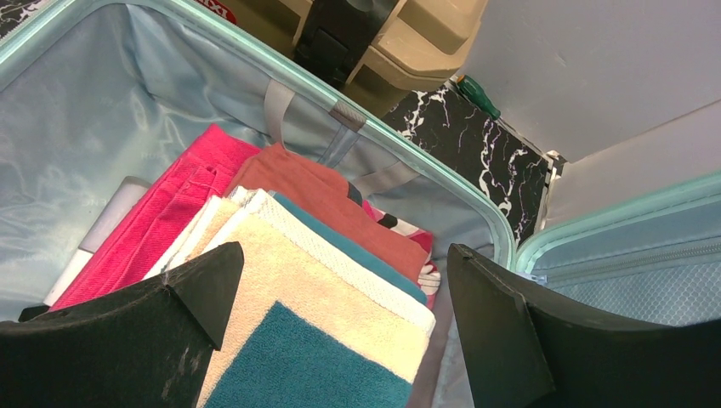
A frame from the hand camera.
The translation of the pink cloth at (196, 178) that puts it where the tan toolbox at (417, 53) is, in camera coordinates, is 6.5 inches right, 3.8 inches up and 0.2 inches forward.
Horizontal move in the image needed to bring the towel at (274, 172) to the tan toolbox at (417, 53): right.
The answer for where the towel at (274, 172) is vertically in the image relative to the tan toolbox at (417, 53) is down.
